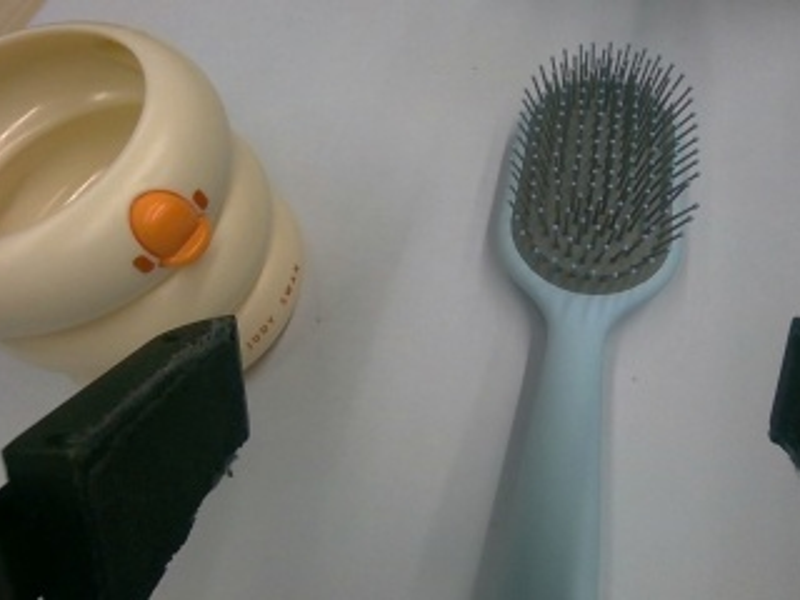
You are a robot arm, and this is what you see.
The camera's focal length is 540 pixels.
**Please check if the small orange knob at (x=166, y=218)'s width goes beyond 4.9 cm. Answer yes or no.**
No.

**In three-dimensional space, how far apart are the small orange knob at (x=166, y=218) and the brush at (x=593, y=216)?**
13.8 cm.

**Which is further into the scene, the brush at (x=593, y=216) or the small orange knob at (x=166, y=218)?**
The brush.

